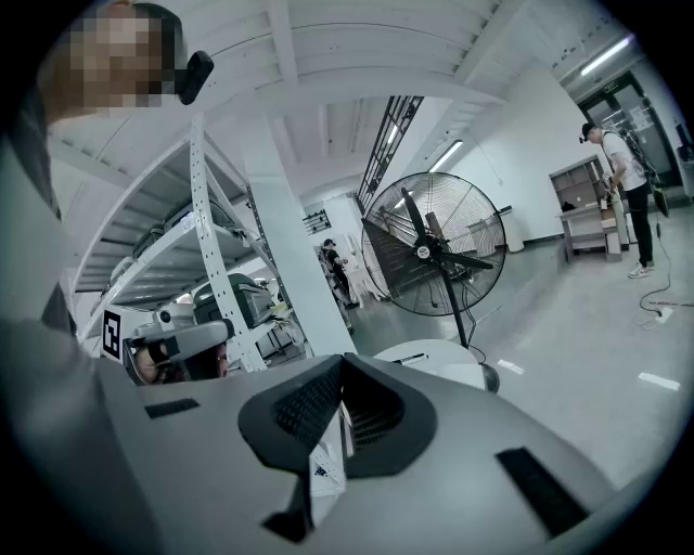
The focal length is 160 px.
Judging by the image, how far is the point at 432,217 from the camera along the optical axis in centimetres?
75.0

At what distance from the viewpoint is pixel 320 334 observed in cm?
88.3

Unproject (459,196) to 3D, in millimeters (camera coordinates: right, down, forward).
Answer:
(519, -361, 642)

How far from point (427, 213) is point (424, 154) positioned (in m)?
2.96

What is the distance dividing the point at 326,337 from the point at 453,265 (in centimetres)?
80.1

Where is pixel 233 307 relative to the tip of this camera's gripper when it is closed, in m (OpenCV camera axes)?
(-0.312, 0.041, 0.288)

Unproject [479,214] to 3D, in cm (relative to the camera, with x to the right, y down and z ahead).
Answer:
(60.3, -27.3, 61.0)

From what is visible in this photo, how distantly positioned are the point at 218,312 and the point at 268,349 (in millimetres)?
2323

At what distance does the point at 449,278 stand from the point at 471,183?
1.605 feet

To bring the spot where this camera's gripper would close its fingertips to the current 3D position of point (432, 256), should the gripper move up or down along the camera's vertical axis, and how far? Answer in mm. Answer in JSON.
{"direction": "up", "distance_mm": 142}

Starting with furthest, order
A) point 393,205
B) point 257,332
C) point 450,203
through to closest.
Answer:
point 393,205 → point 450,203 → point 257,332

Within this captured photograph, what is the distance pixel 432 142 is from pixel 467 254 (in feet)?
9.33

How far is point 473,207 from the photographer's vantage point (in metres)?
0.62

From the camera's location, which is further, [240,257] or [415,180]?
[240,257]

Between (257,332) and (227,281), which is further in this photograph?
(257,332)

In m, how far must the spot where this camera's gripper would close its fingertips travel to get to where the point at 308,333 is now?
0.83

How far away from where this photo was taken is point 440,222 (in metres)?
0.74

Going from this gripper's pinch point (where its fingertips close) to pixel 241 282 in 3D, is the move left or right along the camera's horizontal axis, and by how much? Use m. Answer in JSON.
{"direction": "left", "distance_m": 0.429}

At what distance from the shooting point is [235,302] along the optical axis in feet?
1.33

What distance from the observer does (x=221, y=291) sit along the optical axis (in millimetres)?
386

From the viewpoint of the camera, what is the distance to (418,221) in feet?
2.58

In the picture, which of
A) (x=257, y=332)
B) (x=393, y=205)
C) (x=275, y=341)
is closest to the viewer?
(x=257, y=332)

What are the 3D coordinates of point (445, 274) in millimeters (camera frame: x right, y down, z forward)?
(523, 8, 813)

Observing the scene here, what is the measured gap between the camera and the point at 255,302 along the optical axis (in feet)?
2.03

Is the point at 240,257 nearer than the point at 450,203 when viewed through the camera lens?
No

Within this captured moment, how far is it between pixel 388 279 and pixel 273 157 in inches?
42.81

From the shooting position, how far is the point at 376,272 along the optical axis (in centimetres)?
104.2
